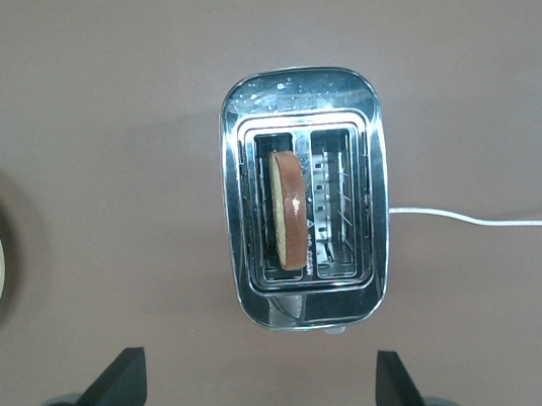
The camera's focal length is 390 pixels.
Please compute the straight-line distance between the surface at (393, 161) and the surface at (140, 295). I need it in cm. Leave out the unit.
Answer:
41.0
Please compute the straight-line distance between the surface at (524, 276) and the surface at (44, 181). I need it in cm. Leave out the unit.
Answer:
70.1
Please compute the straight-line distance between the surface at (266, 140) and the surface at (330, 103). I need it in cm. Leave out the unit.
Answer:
6.7
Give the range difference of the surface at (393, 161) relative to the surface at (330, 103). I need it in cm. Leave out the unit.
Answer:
18.2
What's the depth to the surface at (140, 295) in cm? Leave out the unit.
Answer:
57.6
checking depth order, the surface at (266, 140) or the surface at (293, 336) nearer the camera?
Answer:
surface at (266, 140)
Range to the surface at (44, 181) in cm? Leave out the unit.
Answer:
56.6
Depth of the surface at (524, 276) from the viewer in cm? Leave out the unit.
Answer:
54.4
